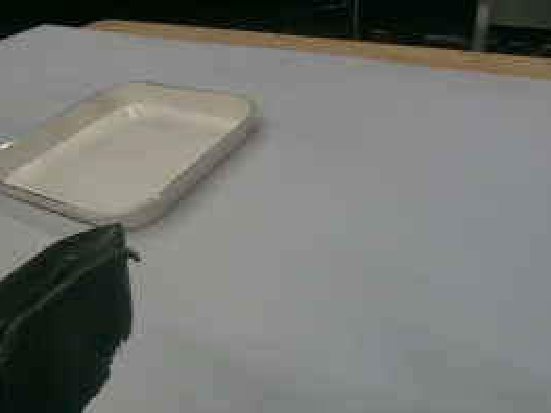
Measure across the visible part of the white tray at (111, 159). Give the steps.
Physical size ≈ 15.6 cm
Edges: (38, 204), (234, 96)
Size in the image = √((234 - 38)² + (204 - 96)²) = 224 px
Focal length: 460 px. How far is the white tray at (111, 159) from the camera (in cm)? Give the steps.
Depth = focal length × physical size / size in the image = 460 × 15.6 / 224 = 32.0 cm
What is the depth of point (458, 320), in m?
0.19
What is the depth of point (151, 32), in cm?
62.3
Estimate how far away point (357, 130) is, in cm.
32.6
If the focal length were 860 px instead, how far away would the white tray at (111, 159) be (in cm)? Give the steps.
Depth = focal length × physical size / size in the image = 860 × 15.6 / 224 = 59.9 cm
